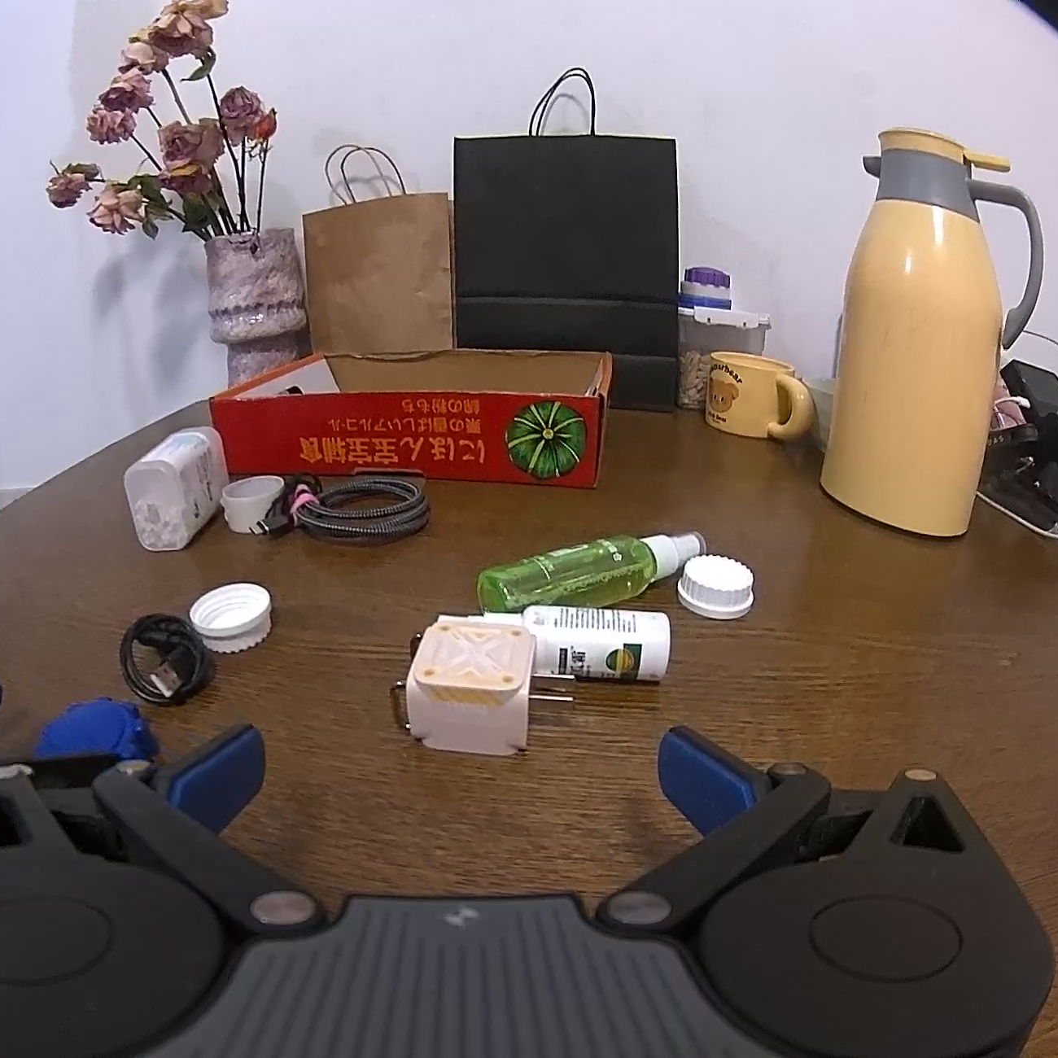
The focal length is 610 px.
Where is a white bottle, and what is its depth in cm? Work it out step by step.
Pixel: (577, 640)
Edge pixels: (563, 675), (567, 607)
Size in pixels = sqrt((567 - 563)**2 + (675 - 607)**2) = 68 px
True size ~ 2.7 cm
Distance from the camera = focal length * true size / size in pixels = 610 * 2.7 / 68 = 24.2 cm
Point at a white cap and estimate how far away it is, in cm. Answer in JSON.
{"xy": [713, 585], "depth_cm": 28.1}
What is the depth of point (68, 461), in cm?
100.3
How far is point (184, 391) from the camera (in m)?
0.88
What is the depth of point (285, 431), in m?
0.47
